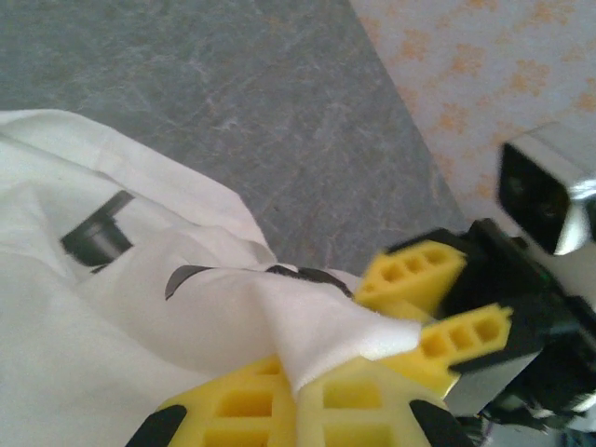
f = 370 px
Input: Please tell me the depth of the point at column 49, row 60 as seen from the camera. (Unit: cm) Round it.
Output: Approx. 30 cm
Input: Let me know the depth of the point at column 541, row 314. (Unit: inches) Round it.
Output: Approx. 6 in
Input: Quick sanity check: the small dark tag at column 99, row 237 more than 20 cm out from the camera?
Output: Yes
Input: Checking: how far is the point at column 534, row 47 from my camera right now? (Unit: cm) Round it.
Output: Approx. 52 cm
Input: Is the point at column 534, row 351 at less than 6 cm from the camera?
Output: No
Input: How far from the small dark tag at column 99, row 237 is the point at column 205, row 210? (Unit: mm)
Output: Approx. 93 mm
